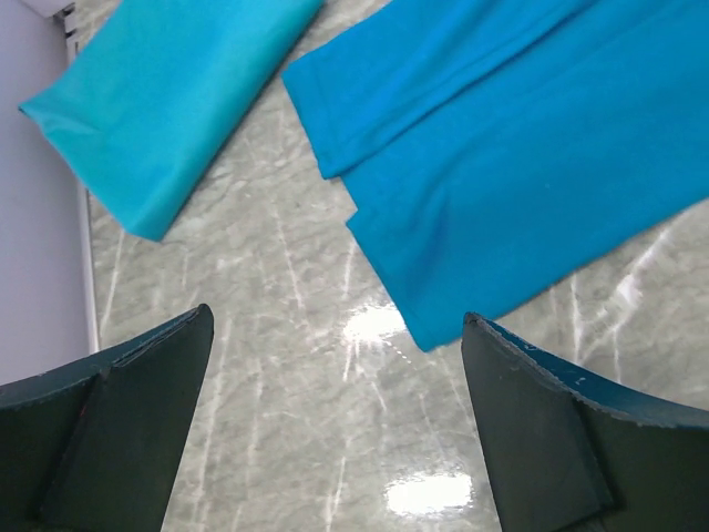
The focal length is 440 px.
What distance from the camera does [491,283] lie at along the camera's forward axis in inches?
10.45

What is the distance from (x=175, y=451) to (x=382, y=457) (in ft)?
0.60

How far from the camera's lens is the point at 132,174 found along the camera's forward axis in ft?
1.15

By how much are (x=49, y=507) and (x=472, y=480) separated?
23.5 cm

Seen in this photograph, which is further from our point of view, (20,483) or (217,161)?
(217,161)

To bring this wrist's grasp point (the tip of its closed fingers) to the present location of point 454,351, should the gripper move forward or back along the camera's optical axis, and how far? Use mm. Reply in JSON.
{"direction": "forward", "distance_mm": 120}

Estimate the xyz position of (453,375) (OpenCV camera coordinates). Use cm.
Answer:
(6.2, 6.6, 26.7)

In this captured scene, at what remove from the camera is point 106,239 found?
385 mm

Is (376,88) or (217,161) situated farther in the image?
(217,161)

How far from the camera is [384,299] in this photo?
0.951 ft

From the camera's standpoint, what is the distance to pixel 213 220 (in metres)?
0.35

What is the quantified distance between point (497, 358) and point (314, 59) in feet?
0.95

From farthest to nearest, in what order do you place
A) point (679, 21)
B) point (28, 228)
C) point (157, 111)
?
1. point (28, 228)
2. point (157, 111)
3. point (679, 21)

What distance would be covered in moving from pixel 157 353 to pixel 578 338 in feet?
0.74

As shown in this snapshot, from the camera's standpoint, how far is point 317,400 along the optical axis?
0.29 m

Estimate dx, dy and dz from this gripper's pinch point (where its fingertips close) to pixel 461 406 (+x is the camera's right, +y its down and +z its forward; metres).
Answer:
(0.072, 0.066, 0.114)

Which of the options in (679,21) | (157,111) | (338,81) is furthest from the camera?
(157,111)

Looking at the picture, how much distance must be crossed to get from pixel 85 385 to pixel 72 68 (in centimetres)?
44.4

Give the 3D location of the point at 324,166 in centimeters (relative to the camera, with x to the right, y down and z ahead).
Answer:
(-2.1, -7.2, 30.9)

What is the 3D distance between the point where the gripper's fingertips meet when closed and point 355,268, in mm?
153

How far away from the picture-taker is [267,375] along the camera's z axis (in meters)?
0.31

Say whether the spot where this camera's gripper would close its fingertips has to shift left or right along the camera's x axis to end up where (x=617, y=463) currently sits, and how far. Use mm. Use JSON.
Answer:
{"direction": "right", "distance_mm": 44}

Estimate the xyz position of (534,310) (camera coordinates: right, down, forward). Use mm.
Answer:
(108, 25, 257)

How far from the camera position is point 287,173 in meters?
0.33

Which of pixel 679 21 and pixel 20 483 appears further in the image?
pixel 679 21

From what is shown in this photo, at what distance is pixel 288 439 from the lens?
0.30 metres
